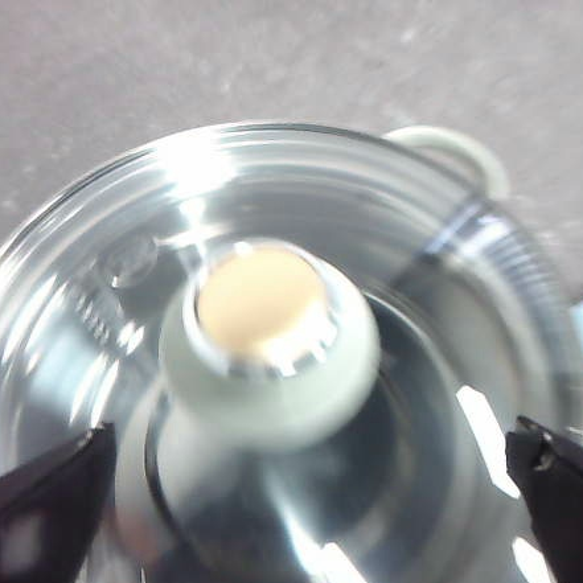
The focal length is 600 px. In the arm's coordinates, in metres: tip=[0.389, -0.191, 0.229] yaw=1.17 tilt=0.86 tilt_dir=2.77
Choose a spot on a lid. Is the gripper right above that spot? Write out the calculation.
Lid: pixel (228, 263)
Going straight down, the gripper lands at: (327, 563)
Offset right in the picture ≈ -0.027 m
Offset up in the picture ≈ 0.064 m
Picture right, in the arm's axes = (cos(yaw), sin(yaw)) = (cos(1.17), sin(1.17)) = (0.390, 0.921)
Picture up, in the arm's axes = (-sin(yaw), cos(yaw)) = (-0.921, 0.390)
Move = offset right × picture right + offset up × picture up = -0.027 × (0.390, 0.921) + 0.064 × (-0.921, 0.390) = (-0.069, 0.000) m
New position = tip + move = (0.389, -0.191) + (-0.069, 0.000) = (0.320, -0.191) m
Distance to move = √((-0.069)² + 0.000²) = 0.069 m
Lined up (within 0.02 m)? 0.069 ≥ 0.02, so no
